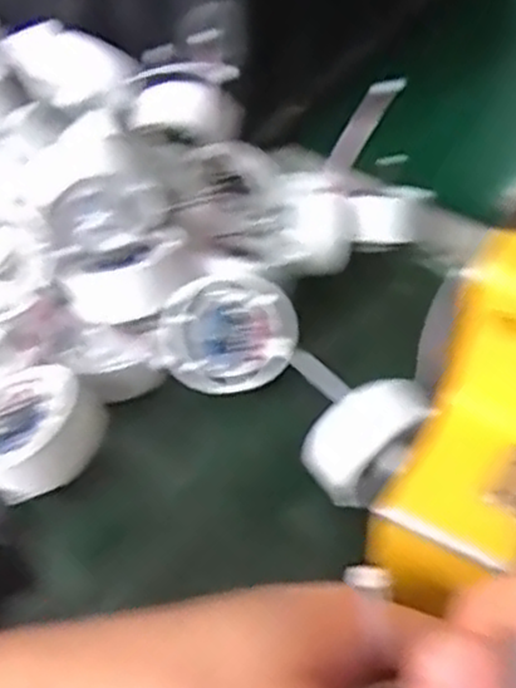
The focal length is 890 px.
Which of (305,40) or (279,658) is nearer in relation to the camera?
(279,658)

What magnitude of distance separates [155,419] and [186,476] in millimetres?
35

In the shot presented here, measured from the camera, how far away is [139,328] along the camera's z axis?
0.425 m

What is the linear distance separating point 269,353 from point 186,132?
6.22 inches

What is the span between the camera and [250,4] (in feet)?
1.557

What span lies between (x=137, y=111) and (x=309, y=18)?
12.8cm

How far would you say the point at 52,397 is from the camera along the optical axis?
0.386 meters

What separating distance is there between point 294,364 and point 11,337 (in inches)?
5.27

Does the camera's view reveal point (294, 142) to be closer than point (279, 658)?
No

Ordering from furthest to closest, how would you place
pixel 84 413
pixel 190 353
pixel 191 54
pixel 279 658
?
pixel 191 54 > pixel 190 353 > pixel 84 413 > pixel 279 658

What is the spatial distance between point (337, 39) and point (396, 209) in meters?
0.202

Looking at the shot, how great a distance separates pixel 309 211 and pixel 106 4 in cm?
19.1

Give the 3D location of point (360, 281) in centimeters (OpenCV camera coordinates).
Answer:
(5.4, -3.2, 46.0)

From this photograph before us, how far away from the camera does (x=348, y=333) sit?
1.525 ft

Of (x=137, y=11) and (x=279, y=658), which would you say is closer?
(x=279, y=658)

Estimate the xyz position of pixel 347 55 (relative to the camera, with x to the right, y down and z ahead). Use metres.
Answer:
(0.062, -0.198, 0.612)

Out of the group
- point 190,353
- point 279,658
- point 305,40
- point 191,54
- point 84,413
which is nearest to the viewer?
point 279,658

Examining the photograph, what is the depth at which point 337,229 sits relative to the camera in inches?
17.81

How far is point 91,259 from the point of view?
1.399ft

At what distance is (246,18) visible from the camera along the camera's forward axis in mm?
480

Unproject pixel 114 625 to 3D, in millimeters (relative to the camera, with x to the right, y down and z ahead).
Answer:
(-41, 82, 263)

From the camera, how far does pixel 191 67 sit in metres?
0.500

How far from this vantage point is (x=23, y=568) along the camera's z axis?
29.5 centimetres
